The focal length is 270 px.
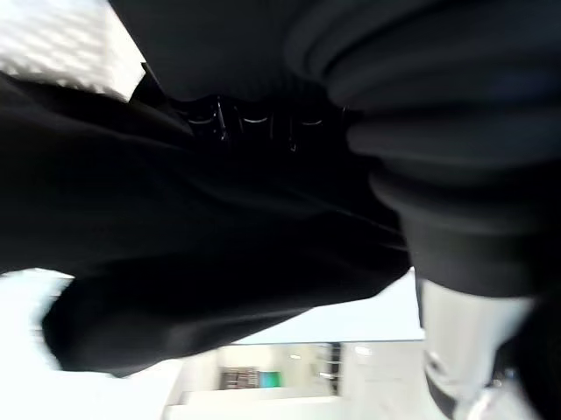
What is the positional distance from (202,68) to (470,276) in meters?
0.081

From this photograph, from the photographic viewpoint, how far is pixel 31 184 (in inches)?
3.79

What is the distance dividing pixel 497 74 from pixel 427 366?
67 millimetres

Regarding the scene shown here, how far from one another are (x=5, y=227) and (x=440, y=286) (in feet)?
0.453

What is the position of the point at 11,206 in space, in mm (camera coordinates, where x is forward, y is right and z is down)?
(95, -95, -7)

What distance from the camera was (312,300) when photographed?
0.321 ft

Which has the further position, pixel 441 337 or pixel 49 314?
pixel 49 314

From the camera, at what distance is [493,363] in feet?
0.206

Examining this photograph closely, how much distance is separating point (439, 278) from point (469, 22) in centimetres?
4.7

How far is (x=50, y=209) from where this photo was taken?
9.7cm

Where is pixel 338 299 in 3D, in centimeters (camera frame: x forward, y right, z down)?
(10.0, 1.9, 2.7)

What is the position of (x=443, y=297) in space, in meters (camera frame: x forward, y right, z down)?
(0.062, 0.035, 0.016)

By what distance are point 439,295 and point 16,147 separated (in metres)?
0.144

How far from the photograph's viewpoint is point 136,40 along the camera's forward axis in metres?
0.065

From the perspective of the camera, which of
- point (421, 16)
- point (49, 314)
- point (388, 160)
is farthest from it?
point (49, 314)

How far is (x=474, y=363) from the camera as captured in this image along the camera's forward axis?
0.064 meters

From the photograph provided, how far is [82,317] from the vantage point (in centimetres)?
10.1

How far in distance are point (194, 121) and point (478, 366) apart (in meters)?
0.104

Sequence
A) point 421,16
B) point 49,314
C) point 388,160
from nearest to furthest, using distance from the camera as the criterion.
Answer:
point 421,16 < point 388,160 < point 49,314

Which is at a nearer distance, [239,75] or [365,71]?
[365,71]

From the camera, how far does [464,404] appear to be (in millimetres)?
66

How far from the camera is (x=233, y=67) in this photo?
0.073 meters

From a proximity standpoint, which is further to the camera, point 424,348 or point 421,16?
point 424,348
